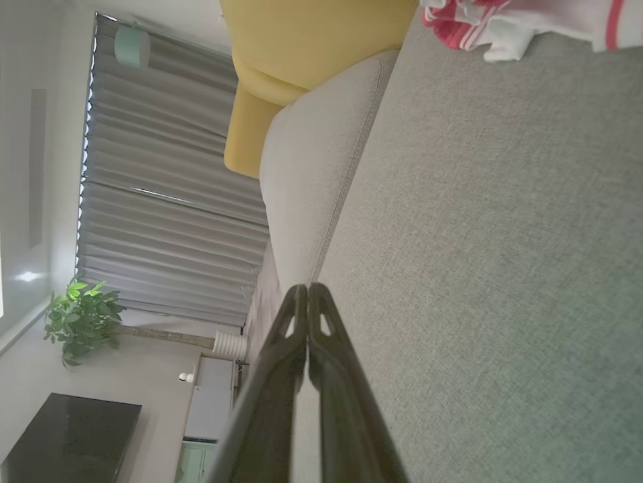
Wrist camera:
How far back from the lens is point [126, 453]? In metres, please.

Roughly 2.230 m

distance camera point [311, 116]
In metres, please.

Roughly 0.867 m

how far point [516, 401] from point [599, 90]
In metres, please.

Roughly 0.132 m

